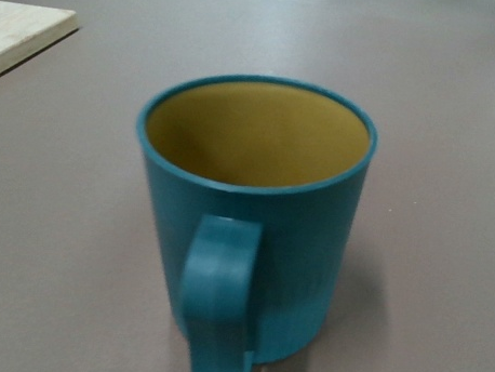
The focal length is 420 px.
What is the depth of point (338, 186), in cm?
12.1
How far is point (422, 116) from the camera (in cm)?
36.5
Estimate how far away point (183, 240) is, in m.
0.132
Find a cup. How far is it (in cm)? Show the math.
Location: (258, 159)
Endpoints: (246, 76), (298, 351)
Apparent size = sqrt((298 - 246)**2 + (351 - 76)**2) = 280 px
True size ~ 11.2 cm
Distance from the camera = focal length * true size / apparent size = 420 * 11.2 / 280 = 16.8 cm
